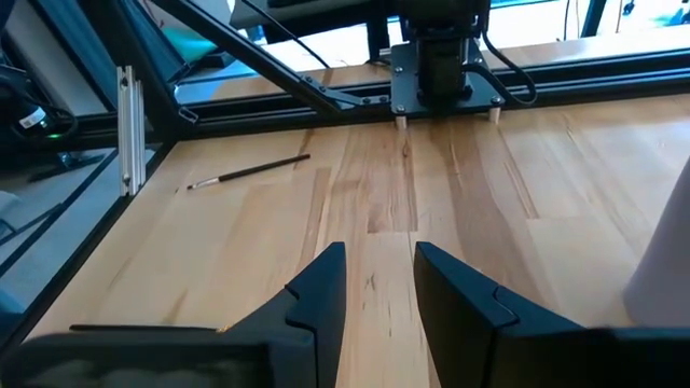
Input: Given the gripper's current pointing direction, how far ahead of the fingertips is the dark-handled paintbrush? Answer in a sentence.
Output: The fingertips would draw level with the dark-handled paintbrush after a forward move of 284 mm.
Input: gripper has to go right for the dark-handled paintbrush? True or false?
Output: false
